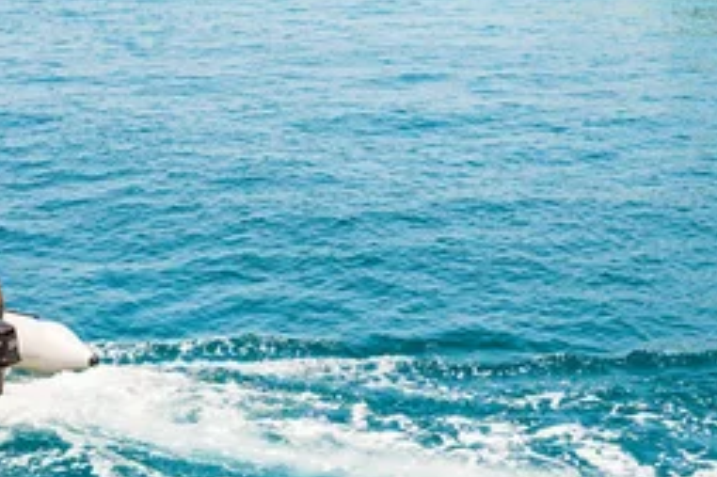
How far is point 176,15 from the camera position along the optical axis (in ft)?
197

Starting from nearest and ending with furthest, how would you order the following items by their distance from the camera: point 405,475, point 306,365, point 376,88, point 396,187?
point 405,475, point 306,365, point 396,187, point 376,88

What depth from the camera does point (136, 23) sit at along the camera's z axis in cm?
5666

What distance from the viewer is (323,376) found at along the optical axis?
18.4m

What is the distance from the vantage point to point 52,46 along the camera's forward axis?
49176mm

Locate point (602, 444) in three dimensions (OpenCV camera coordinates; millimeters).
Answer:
(3339, 2800, 16216)

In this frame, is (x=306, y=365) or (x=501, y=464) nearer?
(x=501, y=464)

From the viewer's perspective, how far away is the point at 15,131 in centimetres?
3413

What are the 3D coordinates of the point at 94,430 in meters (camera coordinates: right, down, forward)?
(-3.69, 2.68, 17.20)

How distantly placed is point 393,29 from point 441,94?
600 inches

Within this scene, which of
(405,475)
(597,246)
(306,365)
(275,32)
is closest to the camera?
(405,475)

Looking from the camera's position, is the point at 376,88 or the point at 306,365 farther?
the point at 376,88

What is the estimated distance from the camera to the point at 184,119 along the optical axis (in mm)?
35427

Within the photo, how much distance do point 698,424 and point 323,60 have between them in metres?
30.8

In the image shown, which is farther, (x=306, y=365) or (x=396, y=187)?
(x=396, y=187)

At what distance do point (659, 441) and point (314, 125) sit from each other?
19898mm

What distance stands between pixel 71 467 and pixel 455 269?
8.75 meters

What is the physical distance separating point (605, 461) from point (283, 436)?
4392 mm

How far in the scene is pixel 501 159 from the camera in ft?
99.1

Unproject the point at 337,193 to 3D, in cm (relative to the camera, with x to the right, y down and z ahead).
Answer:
(-48, -106, 2760)

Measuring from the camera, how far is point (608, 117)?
34.8 m

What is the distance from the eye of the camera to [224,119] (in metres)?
35.4

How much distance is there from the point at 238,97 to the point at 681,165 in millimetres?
15556
